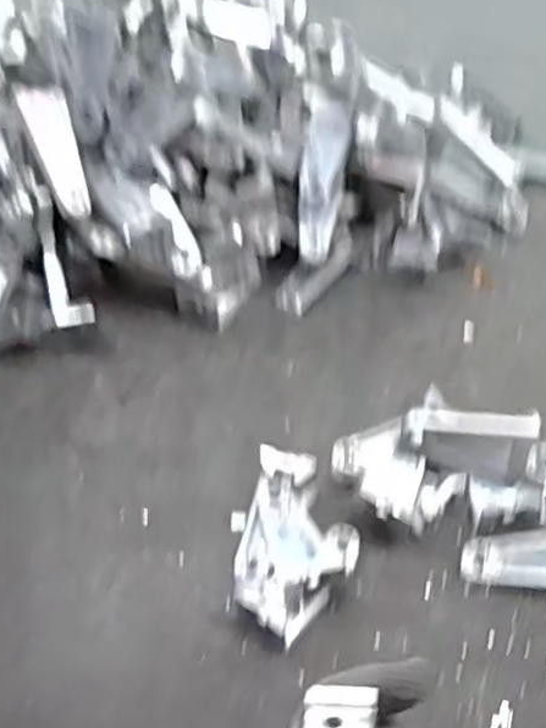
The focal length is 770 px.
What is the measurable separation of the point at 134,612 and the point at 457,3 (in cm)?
106.8

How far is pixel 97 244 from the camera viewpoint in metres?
0.65

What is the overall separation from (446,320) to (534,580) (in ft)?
0.88

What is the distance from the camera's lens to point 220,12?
0.80m

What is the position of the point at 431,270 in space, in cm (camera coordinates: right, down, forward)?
(14.2, -7.5, 71.9)

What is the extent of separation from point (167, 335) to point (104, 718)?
1.150 feet

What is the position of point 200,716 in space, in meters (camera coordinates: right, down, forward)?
(-0.046, 0.221, 0.447)

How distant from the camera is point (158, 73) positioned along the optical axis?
2.352ft

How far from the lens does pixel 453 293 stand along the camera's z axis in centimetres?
71.1

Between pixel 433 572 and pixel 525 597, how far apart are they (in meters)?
0.06

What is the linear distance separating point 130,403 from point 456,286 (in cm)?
30.7

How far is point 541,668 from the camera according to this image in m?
0.45

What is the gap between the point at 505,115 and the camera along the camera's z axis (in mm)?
927

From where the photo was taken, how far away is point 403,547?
0.52 meters

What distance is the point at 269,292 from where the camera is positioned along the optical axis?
0.72m

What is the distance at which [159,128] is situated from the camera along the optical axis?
71.7 centimetres

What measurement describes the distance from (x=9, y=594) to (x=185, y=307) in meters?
0.30

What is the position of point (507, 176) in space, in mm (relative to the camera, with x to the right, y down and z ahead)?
(217, -162, 763)
